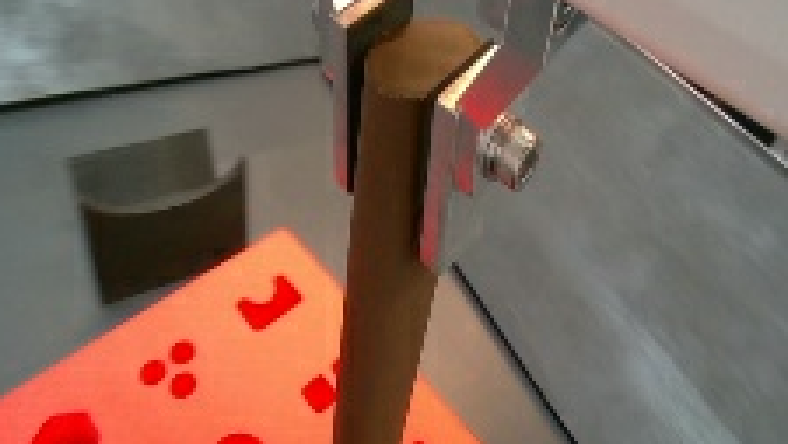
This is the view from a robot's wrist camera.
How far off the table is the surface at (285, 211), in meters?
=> About 0.00 meters
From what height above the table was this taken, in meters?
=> About 0.32 meters
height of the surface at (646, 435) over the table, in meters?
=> About 0.03 meters
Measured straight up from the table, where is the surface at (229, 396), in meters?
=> About 0.05 meters
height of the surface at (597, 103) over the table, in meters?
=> About 0.11 meters
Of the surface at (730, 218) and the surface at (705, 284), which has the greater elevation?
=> The surface at (730, 218)
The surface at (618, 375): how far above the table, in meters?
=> About 0.04 meters
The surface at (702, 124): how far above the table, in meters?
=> About 0.14 meters
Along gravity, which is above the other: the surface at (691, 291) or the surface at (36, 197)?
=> The surface at (691, 291)
